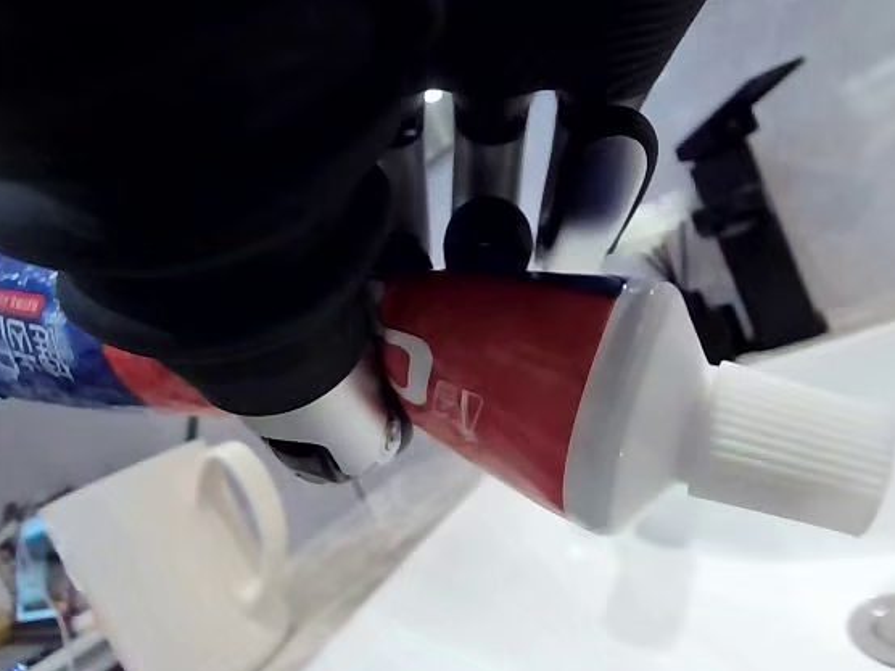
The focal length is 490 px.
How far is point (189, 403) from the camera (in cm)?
11.9
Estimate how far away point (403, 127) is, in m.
0.09
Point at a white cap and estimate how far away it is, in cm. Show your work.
Pixel: (791, 451)
Opposite edges: (775, 514), (812, 388)
Size in pixels = √((812 - 775)² + (514 - 388)²) = 131 px
Physical size ≈ 2.0 cm
Distance from the camera = focal length × physical size / size in pixels = 490 × 2.0 / 131 = 7.5 cm
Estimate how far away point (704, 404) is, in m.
0.07
